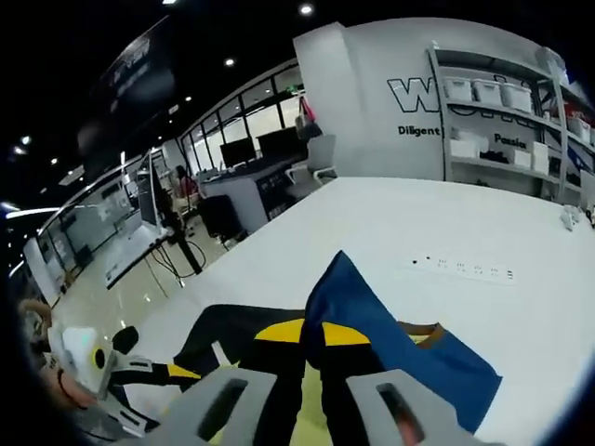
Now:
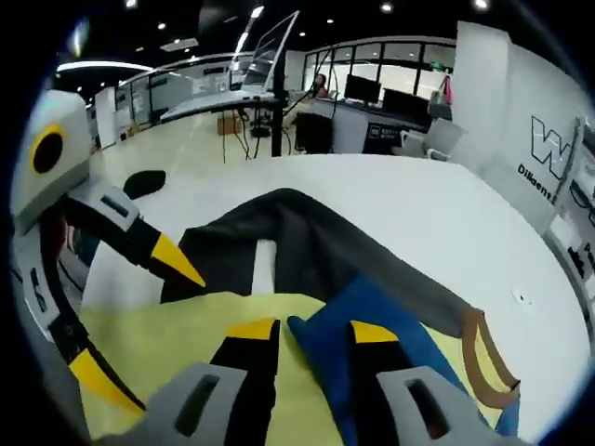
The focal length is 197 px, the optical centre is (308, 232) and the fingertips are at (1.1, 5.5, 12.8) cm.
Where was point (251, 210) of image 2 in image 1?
[198, 329]
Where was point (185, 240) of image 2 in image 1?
[176, 363]
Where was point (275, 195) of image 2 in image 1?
[206, 314]
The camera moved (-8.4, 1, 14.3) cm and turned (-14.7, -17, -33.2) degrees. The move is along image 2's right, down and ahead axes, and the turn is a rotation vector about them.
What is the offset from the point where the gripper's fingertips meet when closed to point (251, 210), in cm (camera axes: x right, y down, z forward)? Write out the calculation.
Same point in image 1: (198, 329)
Lens distortion: too large to triangulate
Depth by eye ≈ 21.7 cm
Right of the camera ≈ -6.6 cm
Down from the camera ≈ -2.5 cm
From the fingertips = (right, down, depth) − fingertips = (-6.6, -2.5, 21.7) − (1.1, 5.5, 12.8) = (-7.7, -8.0, 8.9) cm
Would the fingertips close on that exact spot? no
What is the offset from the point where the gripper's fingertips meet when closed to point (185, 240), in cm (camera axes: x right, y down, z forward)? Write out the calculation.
Same point in image 1: (176, 363)
Lens distortion: too large to triangulate
Depth by eye ≈ 17.7 cm
Right of the camera ≈ -12.9 cm
Down from the camera ≈ 0.8 cm
From the fingertips = (right, down, depth) − fingertips = (-12.9, 0.8, 17.7) − (1.1, 5.5, 12.8) = (-14.0, -4.7, 4.9) cm
Would the fingertips close on that exact spot? no
